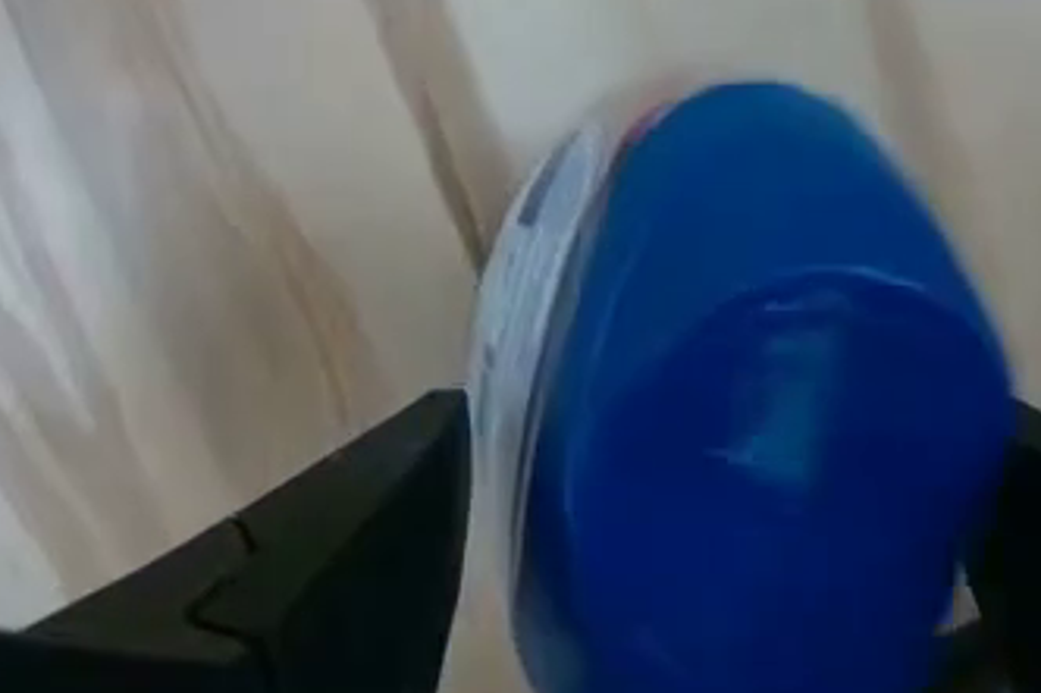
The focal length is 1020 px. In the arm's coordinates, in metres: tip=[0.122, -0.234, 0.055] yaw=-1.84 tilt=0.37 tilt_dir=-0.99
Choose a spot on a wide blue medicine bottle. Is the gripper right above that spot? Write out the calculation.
Wide blue medicine bottle: pixel (744, 421)
Spot straight below the gripper: (705, 435)
Offset right in the picture: about -0.006 m (as if seen from straight overhead; perspective puts the point's pixel right of the landing spot)
Offset up in the picture: about 0.008 m
Picture right, in the arm's axes = (cos(yaw), sin(yaw)) = (cos(-1.84), sin(-1.84)) = (-0.266, -0.964)
Picture up, in the arm's axes = (-sin(yaw), cos(yaw)) = (0.964, -0.266)
Move = offset right * picture right + offset up * picture up = -0.006 * (-0.266, -0.964) + 0.008 * (0.964, -0.266) = (0.009, 0.004) m
Goal = tip + move = (0.122, -0.234) + (0.009, 0.004) = (0.131, -0.230) m
Length of the move = sqrt(0.009^2 + 0.004^2) = 0.010 m
Lined up (within 0.02 m)? 0.010 < 0.02, so yes
